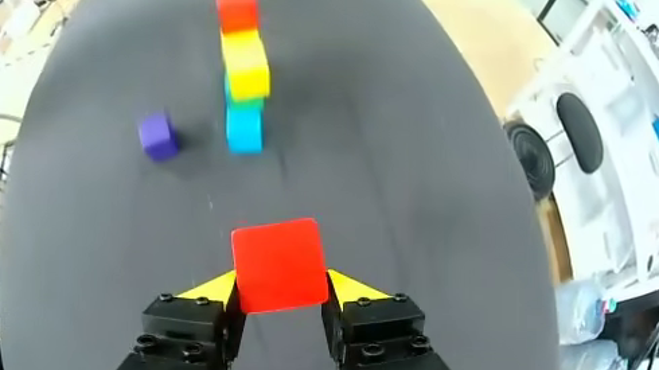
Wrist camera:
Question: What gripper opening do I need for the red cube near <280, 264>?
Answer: 3.2 cm

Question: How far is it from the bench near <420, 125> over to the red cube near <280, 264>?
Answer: 25.6 cm

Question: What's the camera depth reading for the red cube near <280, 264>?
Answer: 9.8 cm

